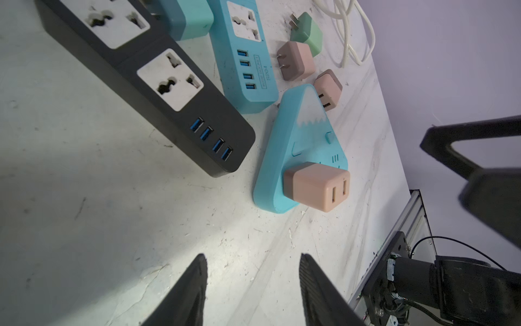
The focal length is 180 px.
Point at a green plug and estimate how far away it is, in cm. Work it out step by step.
Pixel: (306, 33)
Endpoints: (290, 16), (319, 52)
Apparent span = √((319 − 290)² + (52 − 16)²) = 46 px
True span ≈ 6.6 cm
Distance = focal length × true span ÷ apparent span = 180 × 6.6 ÷ 46 = 25.8 cm
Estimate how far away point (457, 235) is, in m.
0.518
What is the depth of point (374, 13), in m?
0.503
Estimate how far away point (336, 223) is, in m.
0.277
